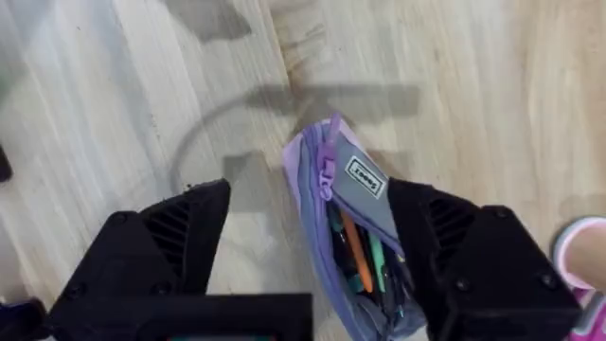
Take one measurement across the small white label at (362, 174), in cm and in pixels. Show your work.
Real size: about 3.9 cm
Endpoints: (348, 162), (381, 190)
Size in pixels = sqrt((381 - 348)^2 + (190 - 162)^2) = 43 px
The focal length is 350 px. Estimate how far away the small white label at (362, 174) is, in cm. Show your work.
Depth = focal length * real size / size in pixels = 350 * 3.9 / 43 = 31.7 cm
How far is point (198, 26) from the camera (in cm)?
32.6
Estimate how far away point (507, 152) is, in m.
0.357
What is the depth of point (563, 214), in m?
0.372
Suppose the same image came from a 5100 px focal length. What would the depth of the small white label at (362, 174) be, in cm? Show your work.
Depth = focal length * real size / size in pixels = 5100 * 3.9 / 43 = 462.6 cm
